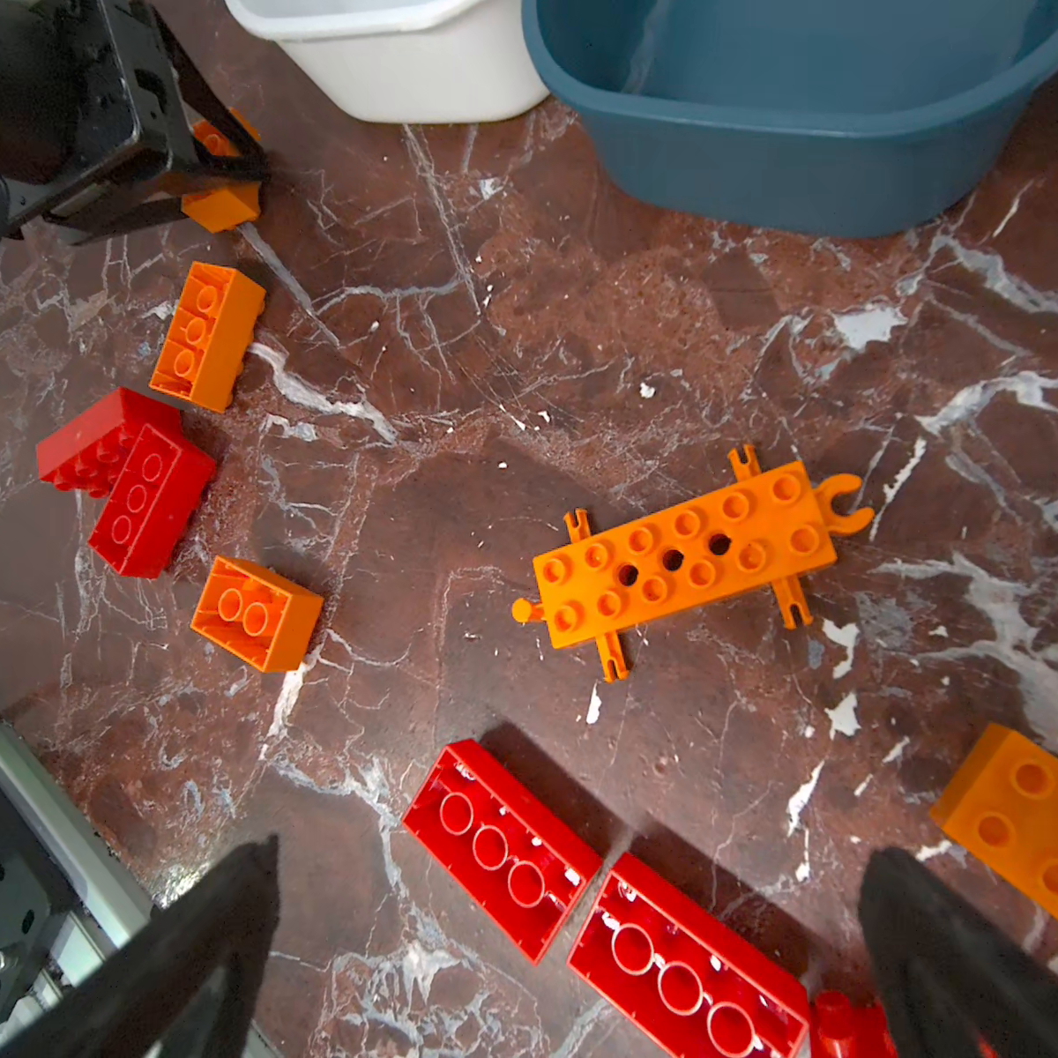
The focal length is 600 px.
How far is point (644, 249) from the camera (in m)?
0.24
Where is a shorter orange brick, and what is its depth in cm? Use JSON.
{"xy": [220, 302], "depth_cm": 29.5}
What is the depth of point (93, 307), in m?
0.36
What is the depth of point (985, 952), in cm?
6.8
